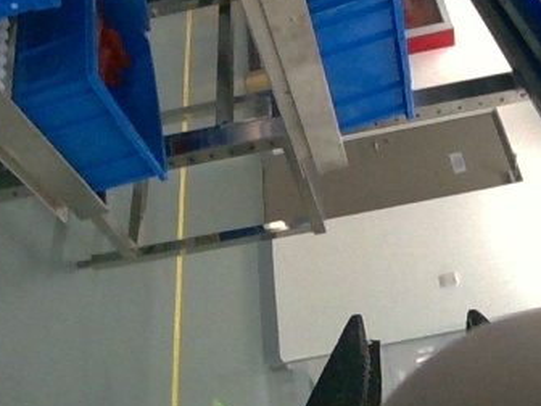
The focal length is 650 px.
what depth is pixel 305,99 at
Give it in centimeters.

Around 118.8 centimeters

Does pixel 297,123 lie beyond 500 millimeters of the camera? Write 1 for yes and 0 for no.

1

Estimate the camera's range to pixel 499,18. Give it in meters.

Around 1.465 meters

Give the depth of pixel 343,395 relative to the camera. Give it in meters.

Around 0.092 meters

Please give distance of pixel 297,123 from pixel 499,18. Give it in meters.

Around 0.602 meters

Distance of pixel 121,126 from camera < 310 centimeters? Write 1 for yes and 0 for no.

1

